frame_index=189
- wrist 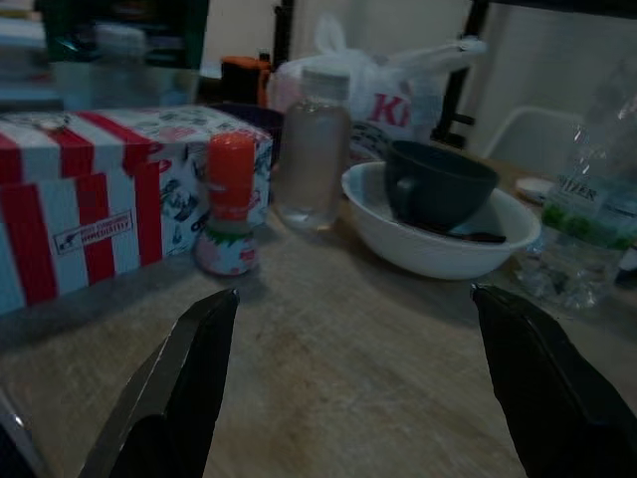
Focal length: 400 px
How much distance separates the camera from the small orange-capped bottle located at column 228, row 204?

Looks like 12.1 inches.

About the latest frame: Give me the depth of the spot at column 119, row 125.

12.2 inches.

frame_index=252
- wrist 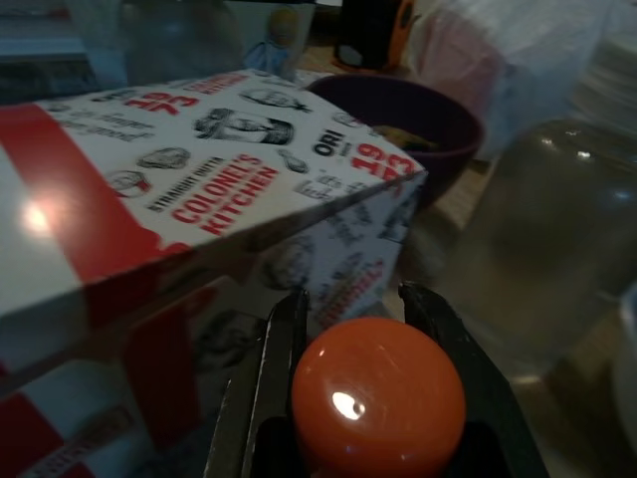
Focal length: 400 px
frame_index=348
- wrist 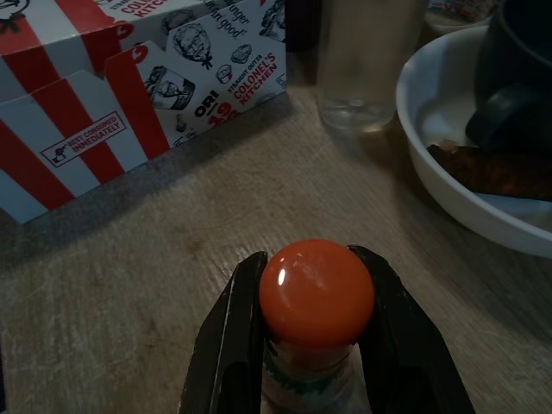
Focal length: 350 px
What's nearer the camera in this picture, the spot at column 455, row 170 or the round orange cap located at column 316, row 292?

The closer one is the round orange cap located at column 316, row 292.

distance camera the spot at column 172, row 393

It's roughly 6.6 inches from the lens.

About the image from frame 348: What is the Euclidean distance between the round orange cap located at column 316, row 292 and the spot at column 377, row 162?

I'd say 7.4 inches.

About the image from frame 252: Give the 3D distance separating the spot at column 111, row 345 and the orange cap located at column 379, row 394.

I get 2.8 inches.

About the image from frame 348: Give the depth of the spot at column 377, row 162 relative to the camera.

Around 9.7 inches.

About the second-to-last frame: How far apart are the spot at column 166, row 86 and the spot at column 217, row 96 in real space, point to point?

approx 1.0 inches

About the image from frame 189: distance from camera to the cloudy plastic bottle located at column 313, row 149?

Estimated at 14.6 inches.

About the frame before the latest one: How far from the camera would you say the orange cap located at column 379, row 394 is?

It's roughly 2.3 inches from the lens.

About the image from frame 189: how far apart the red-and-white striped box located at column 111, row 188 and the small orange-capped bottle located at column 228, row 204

My estimate is 3.2 inches.

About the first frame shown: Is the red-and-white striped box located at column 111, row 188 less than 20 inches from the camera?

yes

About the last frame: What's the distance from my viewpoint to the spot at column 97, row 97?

Around 7.8 inches.

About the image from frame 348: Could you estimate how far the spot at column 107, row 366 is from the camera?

About 6.9 inches from the camera.

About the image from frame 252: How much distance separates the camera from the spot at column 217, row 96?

The camera is 6.8 inches from the spot at column 217, row 96.

